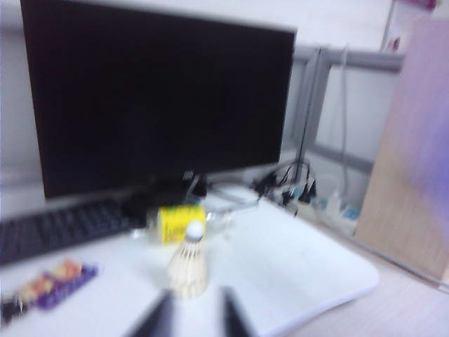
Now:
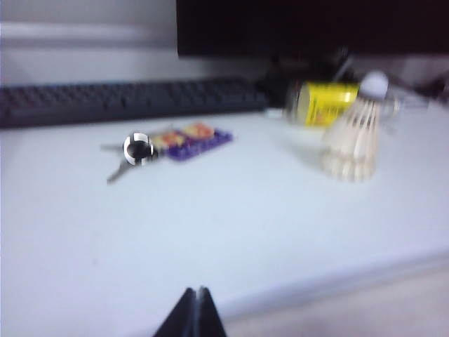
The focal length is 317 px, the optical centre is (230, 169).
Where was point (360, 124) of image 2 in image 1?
[189, 257]
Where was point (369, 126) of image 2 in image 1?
[195, 257]
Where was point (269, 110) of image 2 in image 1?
[133, 230]
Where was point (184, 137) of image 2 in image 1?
[52, 282]
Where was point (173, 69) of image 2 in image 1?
[43, 201]
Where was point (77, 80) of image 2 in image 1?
out of view
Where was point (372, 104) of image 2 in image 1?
[195, 243]
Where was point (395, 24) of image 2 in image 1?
[225, 152]
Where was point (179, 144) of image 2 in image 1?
[48, 290]
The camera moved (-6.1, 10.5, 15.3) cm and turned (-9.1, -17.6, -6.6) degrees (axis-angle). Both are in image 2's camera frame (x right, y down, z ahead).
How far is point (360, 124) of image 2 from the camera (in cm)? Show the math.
Same point in image 1: (189, 257)
Lens distortion: small
Corrected for the turn = (189, 257) rotated by (9.1, 17.6, 6.6) degrees = (280, 205)
Shift in y = 205 - 124 = 81 px
Pixels from centre = 205 - 169 = 36 px
Depth = (focal length * move down - pixels from centre * move ahead) / shift = (317 * 10.5 - 36 * 15.3) / 81 = (3328.5 - 550.8) / 81 = 2777.7 / 81 = 34.3 cm
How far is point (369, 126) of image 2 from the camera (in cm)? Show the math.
Same point in image 1: (195, 257)
Lens distortion: small
Corrected for the turn = (195, 257) rotated by (9.1, 17.6, 6.6) degrees = (286, 206)
Shift in x = 286 - 369 = -83 px
Pixels from centre = 286 - 230 = 56 px
Depth = (focal length * move right - pixels from centre * move ahead) / shift = (317 * (-6.1) - 56 * 15.3) / (-83) = (-1933.7 - 856.8) / (-83) = -2790.5 / (-83) = 33.6 cm
